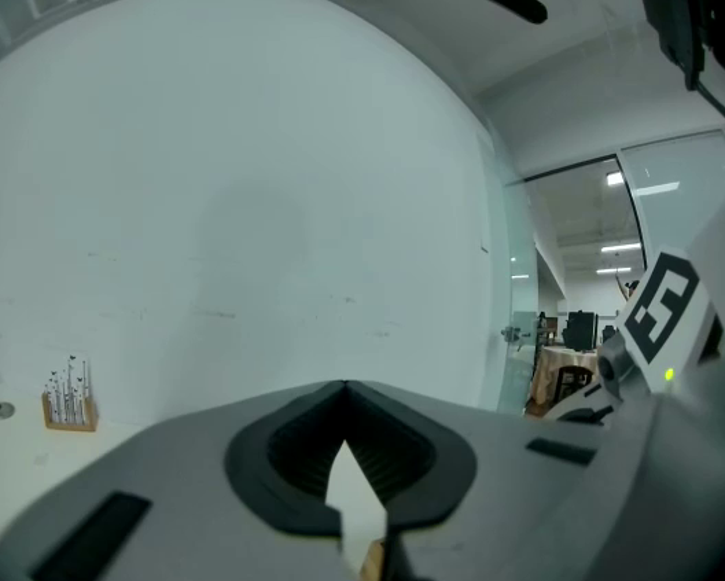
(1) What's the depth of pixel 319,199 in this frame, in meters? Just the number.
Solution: 0.430
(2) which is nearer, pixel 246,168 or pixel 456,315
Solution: pixel 246,168
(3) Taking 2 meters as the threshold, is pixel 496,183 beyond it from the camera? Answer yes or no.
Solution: no
